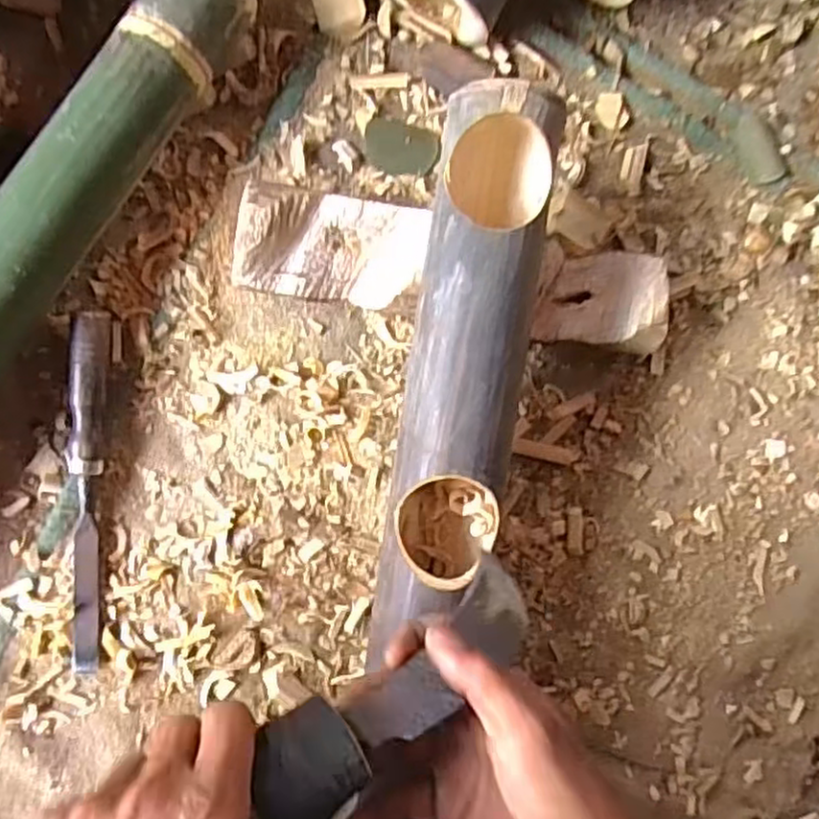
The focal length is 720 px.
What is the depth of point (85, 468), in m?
0.47
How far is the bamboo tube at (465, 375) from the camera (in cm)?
45.4
